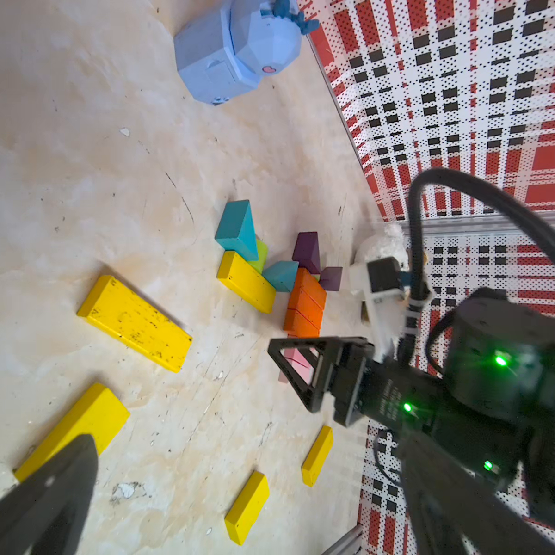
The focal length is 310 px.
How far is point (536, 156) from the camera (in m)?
0.615
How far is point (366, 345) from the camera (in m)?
0.299
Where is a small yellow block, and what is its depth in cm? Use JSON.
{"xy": [238, 274], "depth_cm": 31.5}
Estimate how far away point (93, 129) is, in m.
0.208
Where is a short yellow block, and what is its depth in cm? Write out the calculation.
Position in the image: (312, 467)
Endpoints: (304, 482), (331, 428)
Apparent size = √((331 - 304)² + (482 - 428)²) = 60 px
True size ≈ 9.3 cm
Depth = focal length · true size / apparent size = 310 · 9.3 / 60 = 48.0 cm
